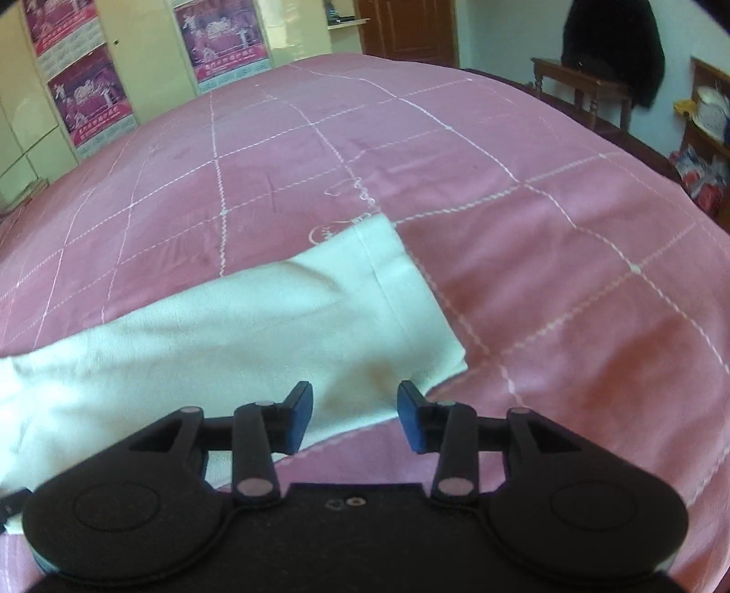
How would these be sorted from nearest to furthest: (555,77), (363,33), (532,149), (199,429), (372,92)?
(199,429) → (532,149) → (372,92) → (555,77) → (363,33)

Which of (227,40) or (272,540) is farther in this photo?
(227,40)

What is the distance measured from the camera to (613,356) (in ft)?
0.529

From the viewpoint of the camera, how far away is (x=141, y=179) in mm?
485

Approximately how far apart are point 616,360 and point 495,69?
2725 millimetres

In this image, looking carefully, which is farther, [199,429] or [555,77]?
[555,77]

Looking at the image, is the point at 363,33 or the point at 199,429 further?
the point at 363,33

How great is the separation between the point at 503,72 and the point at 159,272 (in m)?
2.670

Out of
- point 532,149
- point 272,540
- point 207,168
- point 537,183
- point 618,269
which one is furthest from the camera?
point 207,168

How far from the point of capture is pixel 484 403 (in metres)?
0.164

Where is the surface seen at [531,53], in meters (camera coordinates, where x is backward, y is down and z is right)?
(-1.553, -1.707, 1.154)

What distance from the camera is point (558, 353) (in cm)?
17.3

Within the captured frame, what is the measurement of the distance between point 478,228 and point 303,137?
304 millimetres

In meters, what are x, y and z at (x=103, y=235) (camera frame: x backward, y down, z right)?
(-0.393, -0.111, -0.374)

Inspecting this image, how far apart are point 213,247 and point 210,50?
5.340 feet

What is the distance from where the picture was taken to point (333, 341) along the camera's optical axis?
0.178m

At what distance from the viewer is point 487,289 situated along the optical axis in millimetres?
214

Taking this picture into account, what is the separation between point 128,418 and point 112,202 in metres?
0.454

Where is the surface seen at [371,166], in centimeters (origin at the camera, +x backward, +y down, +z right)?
(-34.9, -15.7, 1.5)

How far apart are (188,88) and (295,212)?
162.8cm

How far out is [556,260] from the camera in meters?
0.218

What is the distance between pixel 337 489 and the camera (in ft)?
0.193

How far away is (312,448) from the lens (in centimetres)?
16.5
